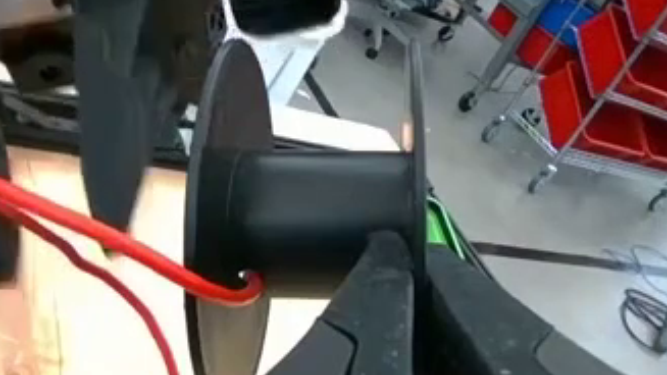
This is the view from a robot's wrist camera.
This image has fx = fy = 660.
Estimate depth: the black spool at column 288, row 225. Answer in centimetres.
Maybe 12.1 centimetres.

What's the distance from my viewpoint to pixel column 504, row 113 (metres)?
Maybe 3.535 metres.

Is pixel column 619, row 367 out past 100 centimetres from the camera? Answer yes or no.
Yes.

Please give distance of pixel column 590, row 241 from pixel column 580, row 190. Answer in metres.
I get 0.547 metres.

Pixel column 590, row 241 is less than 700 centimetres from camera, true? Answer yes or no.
Yes.

